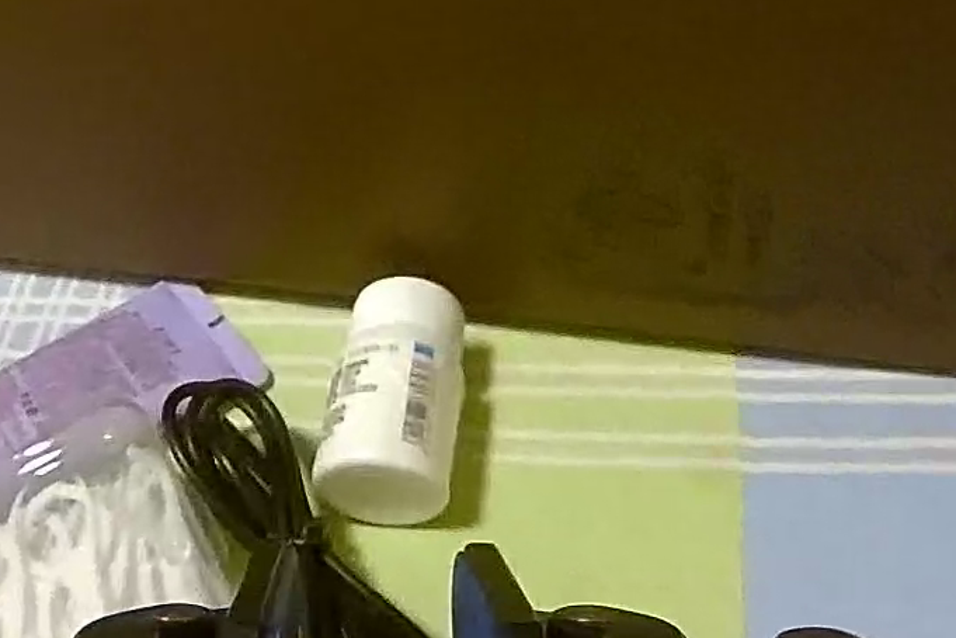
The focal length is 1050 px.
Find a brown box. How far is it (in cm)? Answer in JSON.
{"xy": [656, 101], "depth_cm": 17.2}
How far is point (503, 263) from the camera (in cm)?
22.1
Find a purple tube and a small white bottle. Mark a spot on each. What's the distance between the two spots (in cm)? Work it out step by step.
Purple tube: at (164, 336), depth ≈ 25.0 cm
Small white bottle: at (399, 387), depth ≈ 20.7 cm
Gap across the image ≈ 5.6 cm
Depth gap = 25.0 - 20.7 = 4.3 cm
Straight-line distance = sqrt(gap across the image^2 + depth gap^2) = sqrt(5.6^2 + 4.3^2) = 7.1 cm
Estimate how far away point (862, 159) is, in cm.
16.6
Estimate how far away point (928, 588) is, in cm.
18.1
